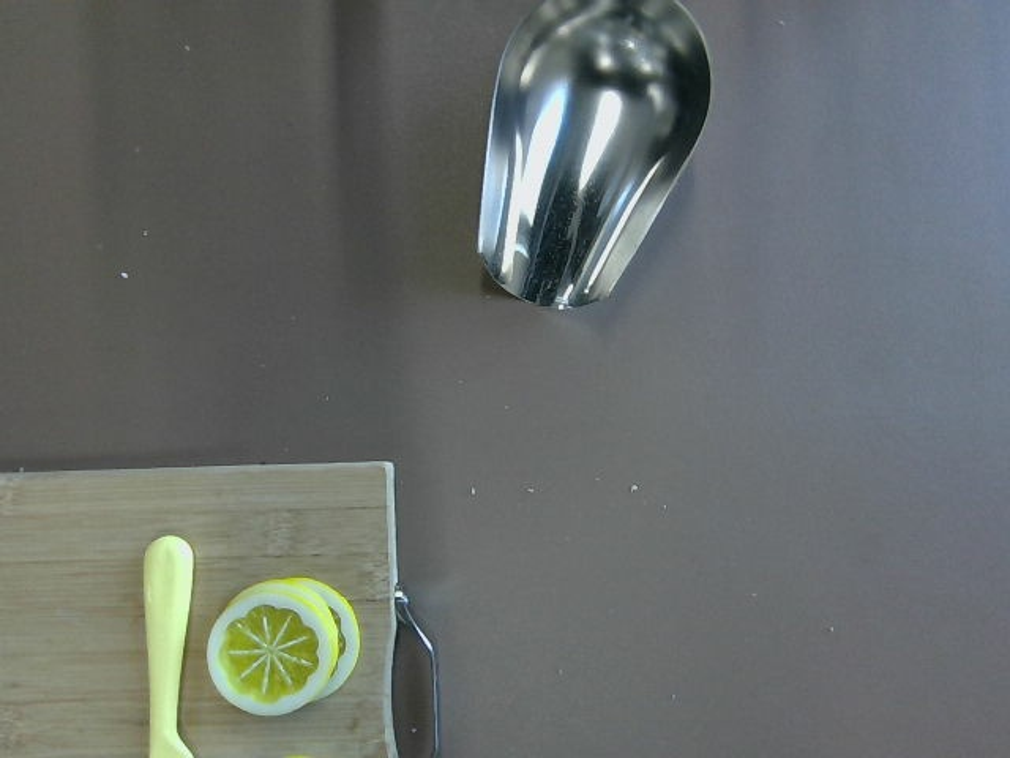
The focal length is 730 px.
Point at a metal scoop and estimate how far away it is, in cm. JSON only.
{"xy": [602, 93], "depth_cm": 34.4}
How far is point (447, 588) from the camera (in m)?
0.37
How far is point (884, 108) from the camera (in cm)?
37.1
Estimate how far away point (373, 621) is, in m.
0.35
